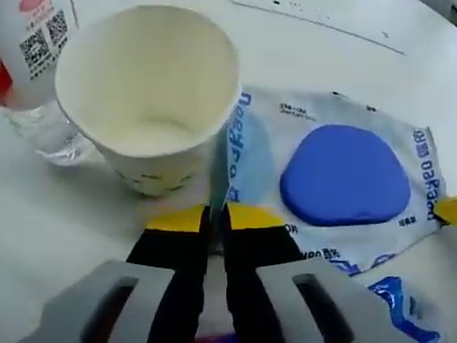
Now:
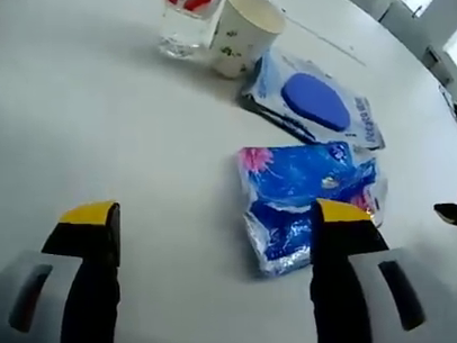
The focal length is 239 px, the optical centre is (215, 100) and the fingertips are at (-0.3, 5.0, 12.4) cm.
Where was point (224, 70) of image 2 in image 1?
[144, 189]
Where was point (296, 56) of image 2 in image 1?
[310, 92]
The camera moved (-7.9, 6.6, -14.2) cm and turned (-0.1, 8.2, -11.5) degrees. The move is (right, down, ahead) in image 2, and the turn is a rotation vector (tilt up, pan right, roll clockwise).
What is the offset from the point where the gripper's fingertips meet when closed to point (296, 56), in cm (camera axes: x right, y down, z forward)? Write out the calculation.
Same point in image 1: (310, 92)
Lens distortion: small
Corrected for the turn = (310, 92) rotated by (0.1, -8.2, 11.5) degrees = (272, 107)
Disparity in y = 107 - 56 = 51 px
Pixels from centre = 107 - 100 = 7 px
Depth = (focal length × move down - pixels from centre × move ahead) / disparity = (239 × 6.6 - 7 × (-14.2)) / 51 = (1577.4 - (-99.4)) / 51 = 1676.8 / 51 = 32.9 cm
Right of the camera ≈ 11.8 cm
Down from the camera ≈ -6.4 cm
Offset = (right, down, depth) - fingertips = (11.8, -6.4, 32.9) - (-0.3, 5.0, 12.4) = (12.1, -11.4, 20.5) cm
Would closing now pinch that exact spot? no
